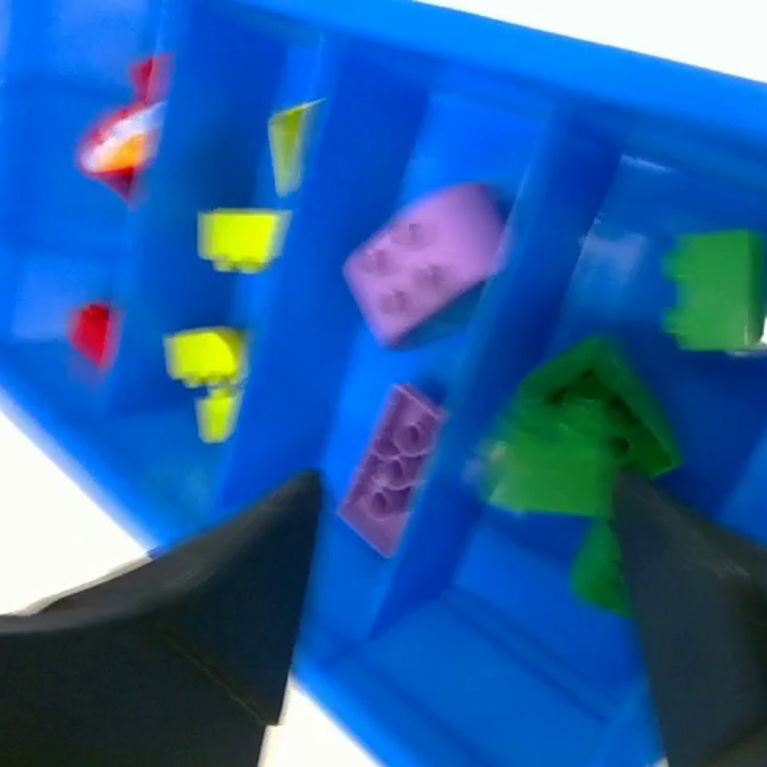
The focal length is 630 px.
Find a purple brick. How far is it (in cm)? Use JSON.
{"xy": [437, 251], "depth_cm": 20.3}
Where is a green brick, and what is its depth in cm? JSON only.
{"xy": [716, 267], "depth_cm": 16.8}
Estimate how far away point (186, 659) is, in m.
0.079
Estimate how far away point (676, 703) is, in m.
0.106
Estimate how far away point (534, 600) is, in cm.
24.1
